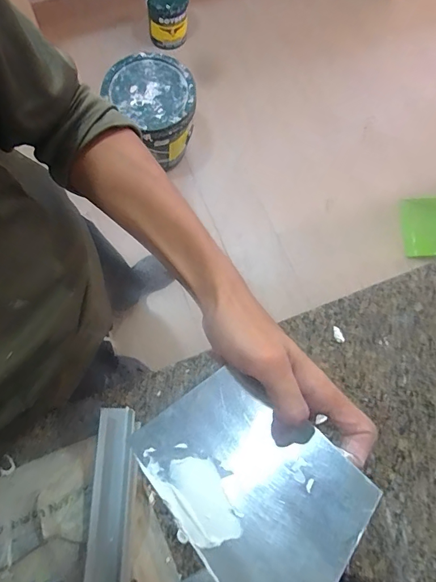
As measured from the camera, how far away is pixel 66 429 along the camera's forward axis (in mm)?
479

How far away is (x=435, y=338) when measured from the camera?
551 mm

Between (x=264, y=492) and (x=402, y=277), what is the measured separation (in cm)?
39.4

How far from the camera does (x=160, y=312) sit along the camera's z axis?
1442mm

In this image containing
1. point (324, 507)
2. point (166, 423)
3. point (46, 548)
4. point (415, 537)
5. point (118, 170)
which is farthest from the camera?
point (415, 537)

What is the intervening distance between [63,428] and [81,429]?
2.2cm

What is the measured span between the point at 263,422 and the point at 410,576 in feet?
1.14

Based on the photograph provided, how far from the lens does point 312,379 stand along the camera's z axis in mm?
265

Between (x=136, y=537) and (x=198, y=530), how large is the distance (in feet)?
0.78

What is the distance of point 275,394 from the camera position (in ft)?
0.80

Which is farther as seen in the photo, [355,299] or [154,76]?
[154,76]

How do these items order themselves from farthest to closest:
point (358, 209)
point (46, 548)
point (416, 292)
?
point (358, 209) → point (416, 292) → point (46, 548)

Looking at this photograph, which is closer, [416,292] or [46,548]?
[46,548]

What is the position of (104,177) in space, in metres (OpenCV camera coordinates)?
(-0.100, -0.100, 0.336)

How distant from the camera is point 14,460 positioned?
1.528ft

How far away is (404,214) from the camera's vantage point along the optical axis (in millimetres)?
1565

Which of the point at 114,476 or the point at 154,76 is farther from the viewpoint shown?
the point at 154,76

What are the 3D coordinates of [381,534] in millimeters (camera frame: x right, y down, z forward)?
(174, 259, 496)

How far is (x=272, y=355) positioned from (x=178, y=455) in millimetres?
99

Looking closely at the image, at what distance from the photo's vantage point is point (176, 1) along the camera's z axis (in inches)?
59.02

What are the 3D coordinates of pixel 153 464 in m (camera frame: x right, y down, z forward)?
(-0.045, 0.113, 0.284)

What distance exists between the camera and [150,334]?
4.701ft

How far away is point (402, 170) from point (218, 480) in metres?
1.90
